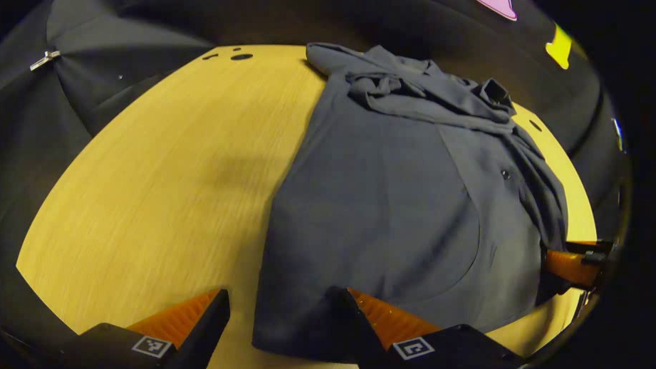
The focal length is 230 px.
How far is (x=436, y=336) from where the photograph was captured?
68 millimetres

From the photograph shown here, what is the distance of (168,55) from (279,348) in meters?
0.787

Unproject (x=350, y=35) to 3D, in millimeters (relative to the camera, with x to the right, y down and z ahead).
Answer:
(79, -420, 458)

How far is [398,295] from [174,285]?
167mm

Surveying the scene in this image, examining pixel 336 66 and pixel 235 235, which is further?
pixel 336 66

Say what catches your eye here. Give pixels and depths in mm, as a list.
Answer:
- wooden table (151, 202): 170 mm
- shirt (386, 216): 184 mm

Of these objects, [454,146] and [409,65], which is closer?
[454,146]

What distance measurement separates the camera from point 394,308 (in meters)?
0.109

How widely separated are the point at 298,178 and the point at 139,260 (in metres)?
0.167

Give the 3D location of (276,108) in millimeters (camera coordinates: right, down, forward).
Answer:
(-66, -116, 284)

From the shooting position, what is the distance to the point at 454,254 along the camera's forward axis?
6.41 inches

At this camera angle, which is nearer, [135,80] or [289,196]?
[289,196]

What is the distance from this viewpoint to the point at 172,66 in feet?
1.599

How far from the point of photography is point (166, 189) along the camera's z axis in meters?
0.182

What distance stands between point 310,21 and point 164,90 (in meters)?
0.385

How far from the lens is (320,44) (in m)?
0.364

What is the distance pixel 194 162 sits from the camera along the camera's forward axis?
20.9 centimetres

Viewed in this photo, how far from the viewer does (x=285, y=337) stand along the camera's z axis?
4.57 inches
